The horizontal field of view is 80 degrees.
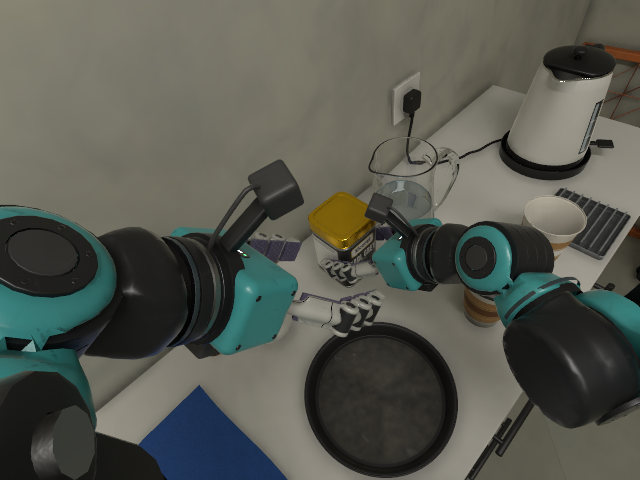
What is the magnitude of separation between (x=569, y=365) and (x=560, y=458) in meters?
1.286

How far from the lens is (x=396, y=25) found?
665 mm

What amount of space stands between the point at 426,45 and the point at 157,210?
0.607m

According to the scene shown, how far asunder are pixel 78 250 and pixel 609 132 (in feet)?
3.599

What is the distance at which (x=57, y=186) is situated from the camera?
40.7 centimetres

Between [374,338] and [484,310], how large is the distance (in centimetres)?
17.6

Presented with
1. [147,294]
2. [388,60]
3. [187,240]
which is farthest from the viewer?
[388,60]

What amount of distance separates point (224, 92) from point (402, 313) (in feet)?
1.458

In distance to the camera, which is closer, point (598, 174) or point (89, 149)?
point (89, 149)

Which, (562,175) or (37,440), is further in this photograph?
(562,175)

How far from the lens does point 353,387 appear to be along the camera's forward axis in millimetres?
579

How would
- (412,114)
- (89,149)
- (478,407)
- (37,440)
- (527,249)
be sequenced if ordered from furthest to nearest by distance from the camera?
(412,114)
(478,407)
(89,149)
(527,249)
(37,440)

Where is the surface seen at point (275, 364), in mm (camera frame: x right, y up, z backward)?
(-73, -204, -622)

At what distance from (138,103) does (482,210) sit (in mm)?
651

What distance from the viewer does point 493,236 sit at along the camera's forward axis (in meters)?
0.327

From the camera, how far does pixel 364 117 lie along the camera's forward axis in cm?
73.0

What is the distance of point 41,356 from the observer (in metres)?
0.127

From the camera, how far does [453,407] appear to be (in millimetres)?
527

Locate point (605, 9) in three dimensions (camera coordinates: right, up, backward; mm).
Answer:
(978, 789, -1300)

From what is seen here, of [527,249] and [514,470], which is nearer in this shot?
[527,249]

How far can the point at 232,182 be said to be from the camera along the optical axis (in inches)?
22.70

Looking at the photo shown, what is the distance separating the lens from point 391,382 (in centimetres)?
57.7

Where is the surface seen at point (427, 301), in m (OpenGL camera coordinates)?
(0.188, -0.107, -0.663)
